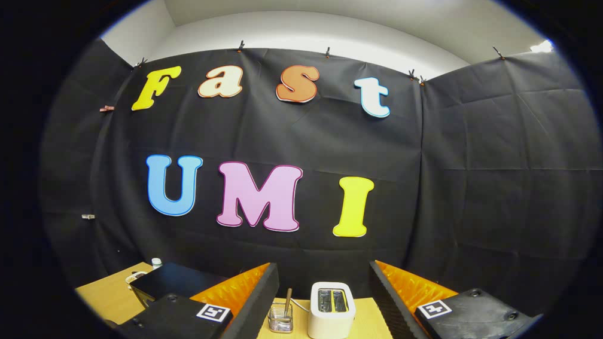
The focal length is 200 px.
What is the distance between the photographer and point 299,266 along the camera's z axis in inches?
31.92

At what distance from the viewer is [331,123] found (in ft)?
2.945

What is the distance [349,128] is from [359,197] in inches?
14.98

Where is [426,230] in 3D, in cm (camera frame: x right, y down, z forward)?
(65.0, 36.2, 83.1)

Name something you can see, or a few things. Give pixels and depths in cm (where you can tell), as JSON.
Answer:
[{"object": "white two-slot toaster", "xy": [331, 311], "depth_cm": 38.6}, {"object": "small clear glass", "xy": [280, 318]}, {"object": "black box-shaped appliance", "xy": [173, 280], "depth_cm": 40.9}]

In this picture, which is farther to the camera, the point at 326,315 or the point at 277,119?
the point at 277,119

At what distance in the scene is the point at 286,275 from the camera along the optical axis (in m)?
0.798

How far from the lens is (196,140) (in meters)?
0.822

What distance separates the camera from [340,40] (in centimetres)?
96.3

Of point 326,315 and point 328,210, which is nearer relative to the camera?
point 326,315

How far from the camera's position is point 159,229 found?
75.2 cm

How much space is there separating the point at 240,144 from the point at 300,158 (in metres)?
0.281

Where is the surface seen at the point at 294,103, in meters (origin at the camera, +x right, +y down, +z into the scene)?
(-0.042, -0.364, 0.889)

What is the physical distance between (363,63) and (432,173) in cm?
82.3

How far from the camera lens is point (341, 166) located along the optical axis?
34.85 inches

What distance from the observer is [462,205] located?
2.154 ft

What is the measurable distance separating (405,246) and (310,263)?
534 millimetres

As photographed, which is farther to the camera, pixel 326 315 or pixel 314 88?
pixel 314 88
